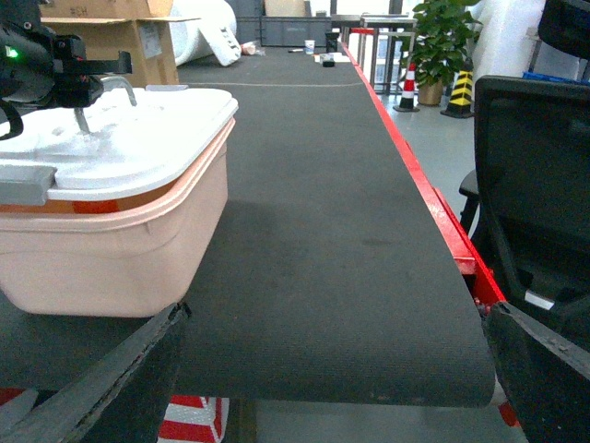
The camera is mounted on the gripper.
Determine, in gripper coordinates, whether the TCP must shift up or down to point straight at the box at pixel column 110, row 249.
down
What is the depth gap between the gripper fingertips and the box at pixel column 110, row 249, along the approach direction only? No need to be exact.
18 centimetres
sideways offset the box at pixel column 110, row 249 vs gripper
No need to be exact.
17 centimetres to the left
